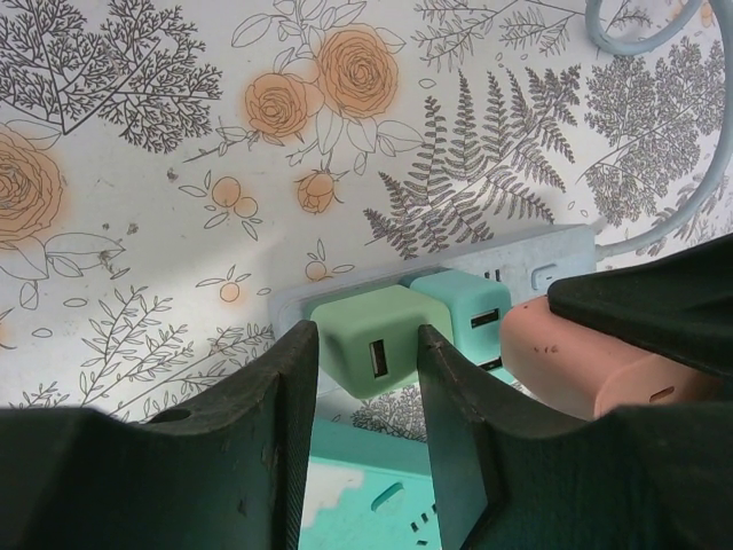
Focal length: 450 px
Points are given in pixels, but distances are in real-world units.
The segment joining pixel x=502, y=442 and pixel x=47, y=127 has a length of 18.3 centimetres.
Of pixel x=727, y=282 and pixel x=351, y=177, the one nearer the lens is pixel x=727, y=282.
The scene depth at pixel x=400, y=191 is 21.9 centimetres.
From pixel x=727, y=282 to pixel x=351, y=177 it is 14.5 centimetres.
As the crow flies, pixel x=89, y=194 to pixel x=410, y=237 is 13.9 centimetres.
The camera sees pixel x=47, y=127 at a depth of 15.9 centimetres.
